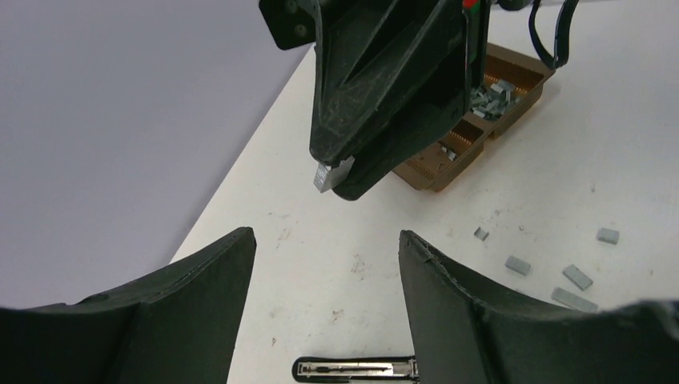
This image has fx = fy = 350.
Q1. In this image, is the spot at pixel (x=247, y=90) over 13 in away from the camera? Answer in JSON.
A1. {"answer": true}

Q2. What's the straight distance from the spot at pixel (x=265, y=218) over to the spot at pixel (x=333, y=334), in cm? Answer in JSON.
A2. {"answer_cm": 23}

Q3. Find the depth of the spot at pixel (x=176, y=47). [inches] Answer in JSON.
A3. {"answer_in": 22}

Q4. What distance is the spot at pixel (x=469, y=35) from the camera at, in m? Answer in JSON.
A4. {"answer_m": 0.14}

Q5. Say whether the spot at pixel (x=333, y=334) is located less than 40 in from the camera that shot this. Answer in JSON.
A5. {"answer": true}

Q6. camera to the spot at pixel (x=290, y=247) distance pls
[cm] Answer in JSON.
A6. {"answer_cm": 53}

